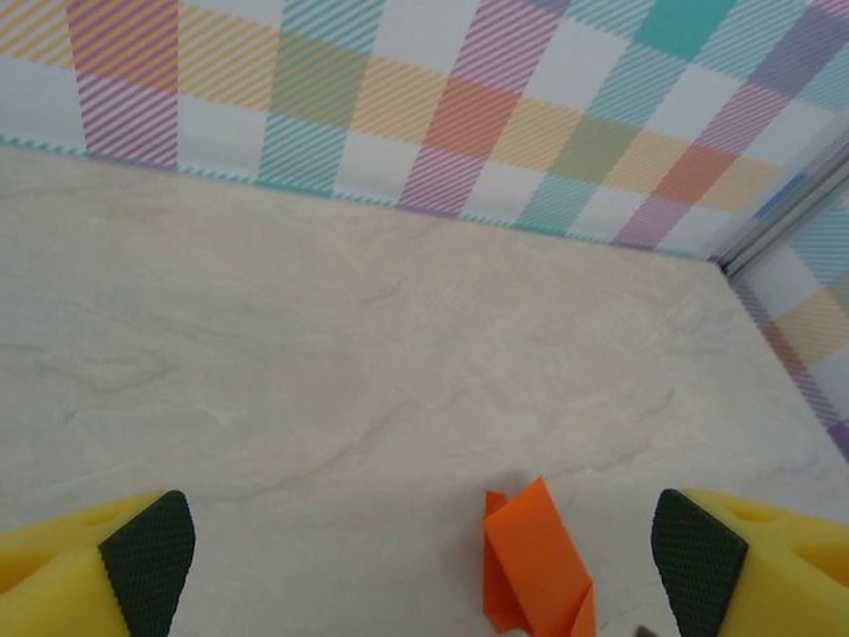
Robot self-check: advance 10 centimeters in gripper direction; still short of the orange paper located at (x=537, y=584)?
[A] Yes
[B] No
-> A
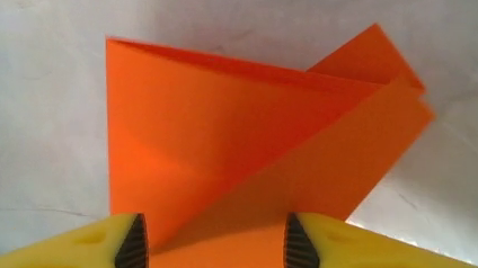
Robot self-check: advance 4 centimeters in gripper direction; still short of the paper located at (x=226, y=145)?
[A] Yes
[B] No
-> B
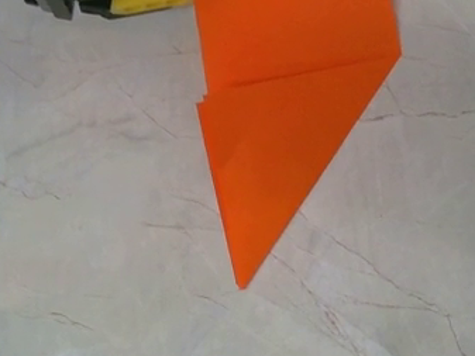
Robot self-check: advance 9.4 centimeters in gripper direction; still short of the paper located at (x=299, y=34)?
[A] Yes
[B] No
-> A
